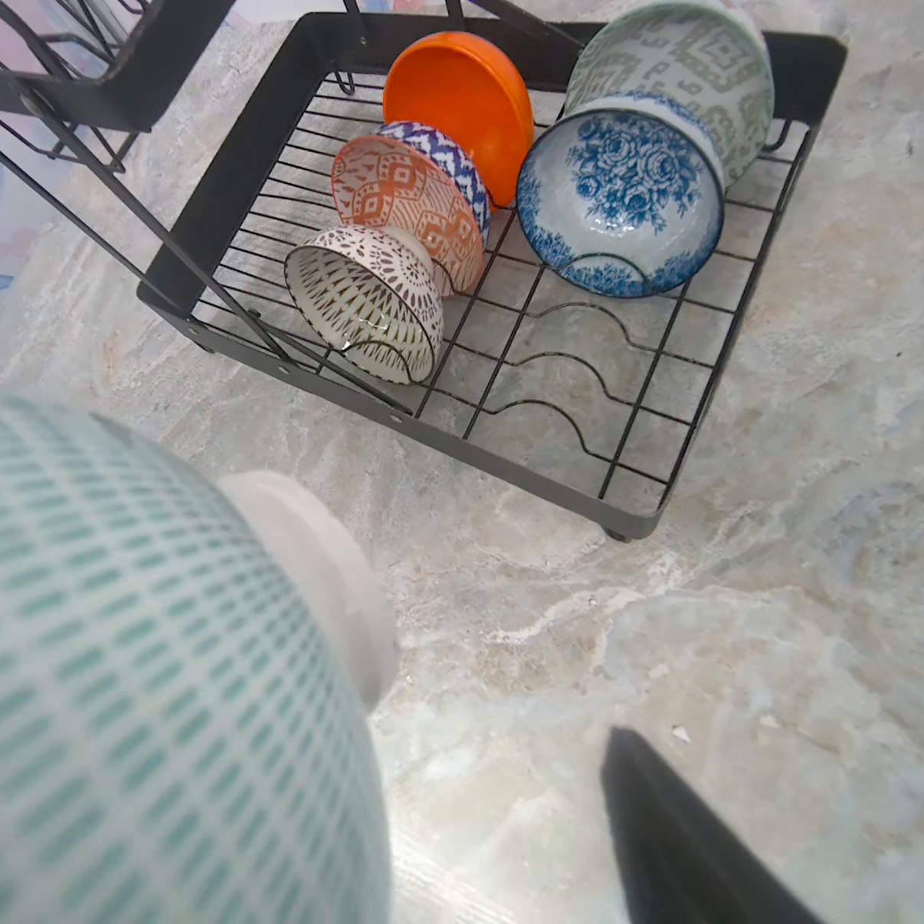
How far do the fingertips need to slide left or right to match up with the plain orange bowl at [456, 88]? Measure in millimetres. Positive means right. +33
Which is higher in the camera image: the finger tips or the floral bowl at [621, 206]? The floral bowl at [621, 206]
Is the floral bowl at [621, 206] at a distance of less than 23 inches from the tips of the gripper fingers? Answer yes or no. Yes
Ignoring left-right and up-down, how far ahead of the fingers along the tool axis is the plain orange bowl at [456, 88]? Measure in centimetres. 36
